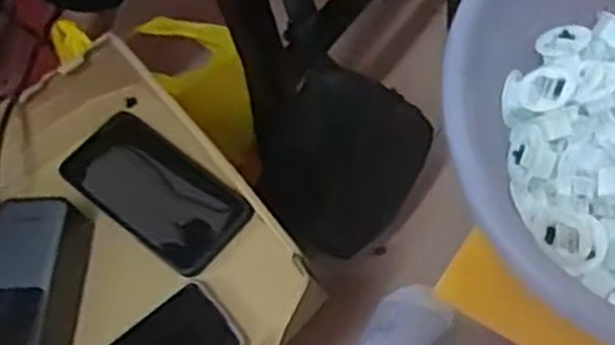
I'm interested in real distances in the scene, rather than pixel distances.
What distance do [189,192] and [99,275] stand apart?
0.29 m

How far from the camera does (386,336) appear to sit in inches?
35.64

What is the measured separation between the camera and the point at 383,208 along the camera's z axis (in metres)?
0.93

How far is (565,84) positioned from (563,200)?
0.207ft

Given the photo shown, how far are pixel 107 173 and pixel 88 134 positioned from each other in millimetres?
210

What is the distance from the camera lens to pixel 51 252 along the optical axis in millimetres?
637

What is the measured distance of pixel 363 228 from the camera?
3.059ft

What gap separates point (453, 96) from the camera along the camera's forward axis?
372mm

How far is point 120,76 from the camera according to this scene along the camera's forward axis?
2.395ft

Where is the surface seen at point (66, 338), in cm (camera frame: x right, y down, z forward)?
(-17.6, 12.5, 64.1)

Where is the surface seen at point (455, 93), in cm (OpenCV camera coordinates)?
(7.2, -3.8, 37.3)

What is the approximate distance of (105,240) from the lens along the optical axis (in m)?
0.68

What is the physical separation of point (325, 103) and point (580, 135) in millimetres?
420

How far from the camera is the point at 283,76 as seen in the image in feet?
2.52

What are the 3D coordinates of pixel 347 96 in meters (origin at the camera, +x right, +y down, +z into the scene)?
(0.044, -0.080, 0.824)

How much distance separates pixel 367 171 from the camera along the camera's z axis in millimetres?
893

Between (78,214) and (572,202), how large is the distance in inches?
16.31
